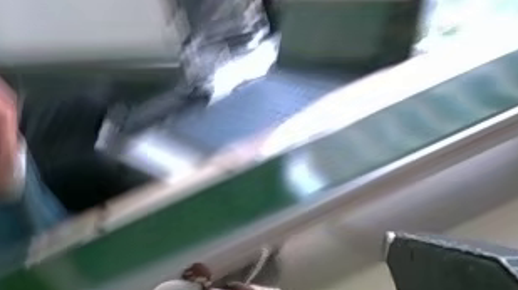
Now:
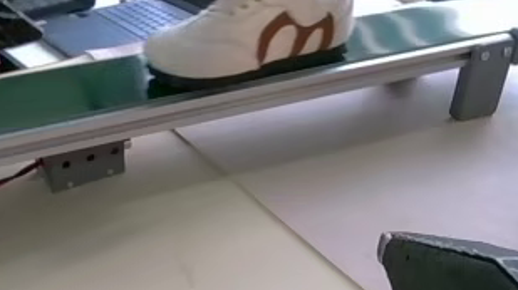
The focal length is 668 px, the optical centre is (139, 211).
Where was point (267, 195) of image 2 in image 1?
hidden
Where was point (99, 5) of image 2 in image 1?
[214, 100]
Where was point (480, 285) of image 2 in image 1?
on the gripper
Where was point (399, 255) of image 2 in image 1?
on the gripper
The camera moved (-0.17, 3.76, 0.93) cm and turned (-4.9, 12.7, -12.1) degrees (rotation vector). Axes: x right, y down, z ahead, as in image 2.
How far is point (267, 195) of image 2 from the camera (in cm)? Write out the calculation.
Same point in image 1: hidden, so can't triangulate
Depth by eye ≈ 40.6 cm
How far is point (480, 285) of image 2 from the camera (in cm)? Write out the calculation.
Same point in image 1: it moves with the camera, so can't triangulate
Depth by eye ≈ 7.8 cm
